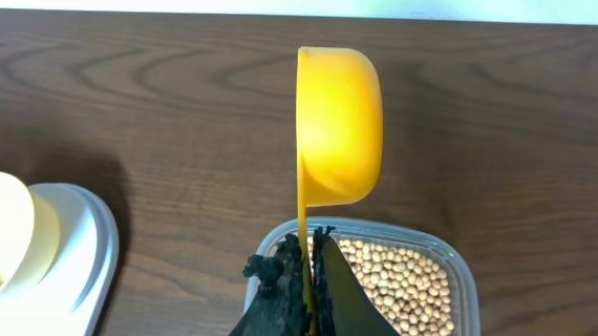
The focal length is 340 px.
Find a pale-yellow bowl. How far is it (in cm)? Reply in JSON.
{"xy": [11, 216], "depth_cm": 31.4}
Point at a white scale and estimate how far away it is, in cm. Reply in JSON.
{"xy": [55, 310], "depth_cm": 28.9}
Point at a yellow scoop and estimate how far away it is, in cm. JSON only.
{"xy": [356, 154], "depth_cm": 10.0}
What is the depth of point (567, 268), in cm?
29.9
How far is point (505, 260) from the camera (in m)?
0.306
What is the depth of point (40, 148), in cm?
39.9
